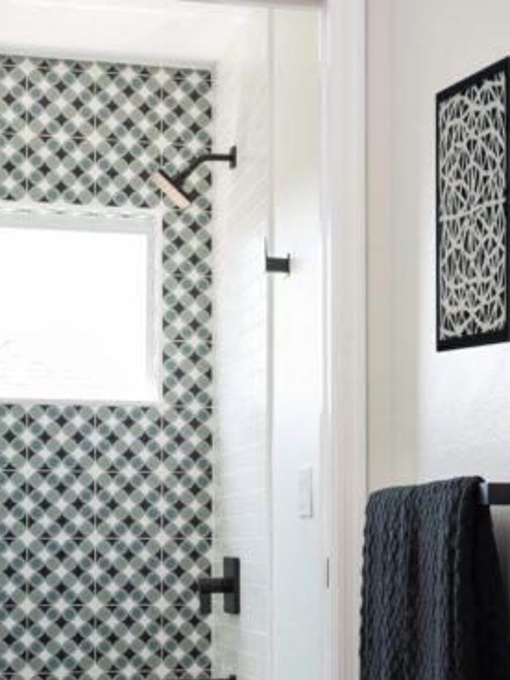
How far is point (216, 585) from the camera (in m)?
4.55
